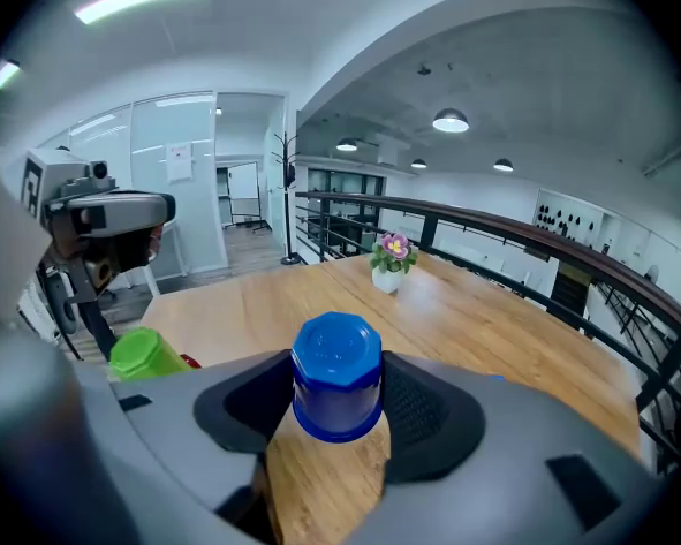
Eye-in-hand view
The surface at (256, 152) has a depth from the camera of 337 centimetres.
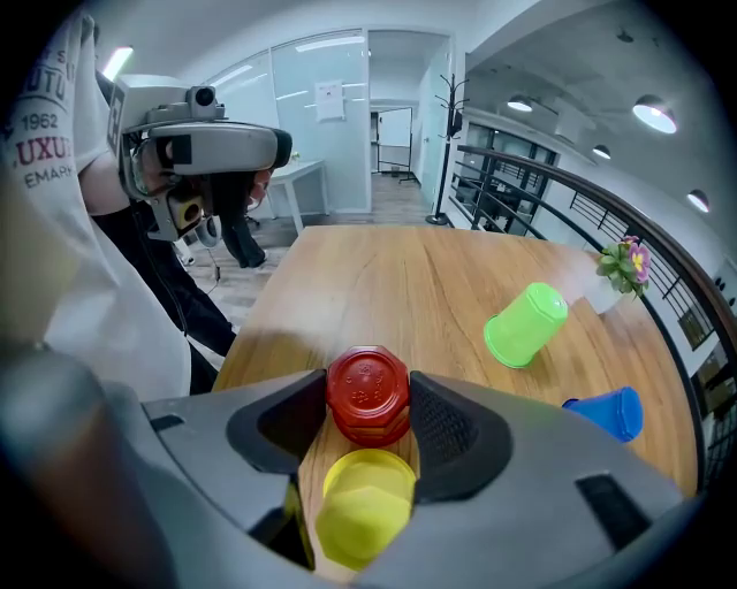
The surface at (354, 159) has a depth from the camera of 176 centimetres.
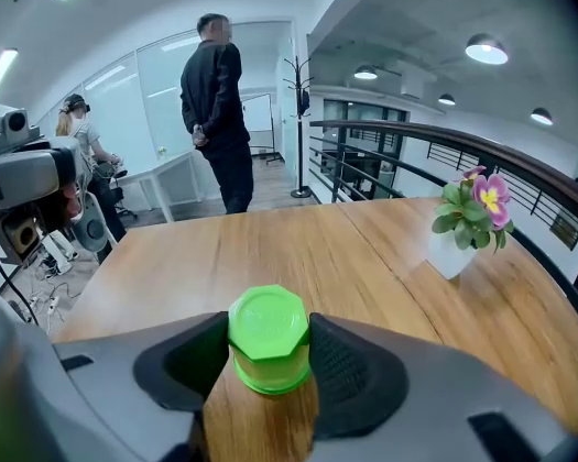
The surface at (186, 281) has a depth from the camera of 20 centimetres.
